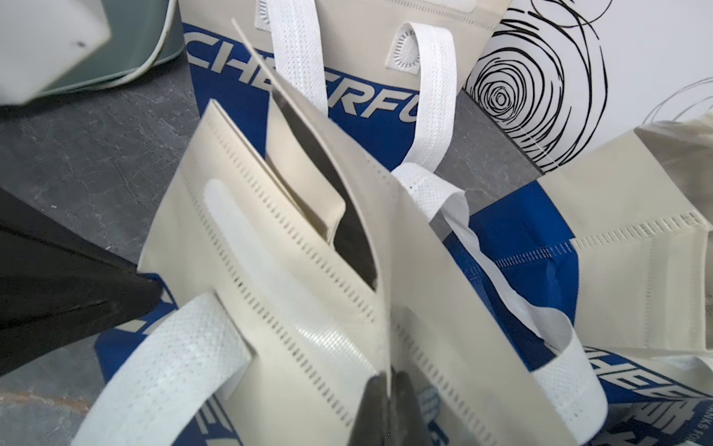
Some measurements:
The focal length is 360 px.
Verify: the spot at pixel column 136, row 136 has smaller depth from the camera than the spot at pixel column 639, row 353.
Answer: Nope
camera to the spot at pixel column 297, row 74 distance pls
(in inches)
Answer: Maybe 7.3 inches.
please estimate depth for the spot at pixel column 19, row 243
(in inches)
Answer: It's about 4.8 inches away.
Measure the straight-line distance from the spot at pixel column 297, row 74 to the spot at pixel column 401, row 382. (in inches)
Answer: Around 5.9 inches.
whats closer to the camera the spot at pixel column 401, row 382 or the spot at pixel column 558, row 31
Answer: The spot at pixel column 401, row 382 is nearer.
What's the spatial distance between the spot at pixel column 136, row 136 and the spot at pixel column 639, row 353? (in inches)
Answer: It comes to 18.0 inches.
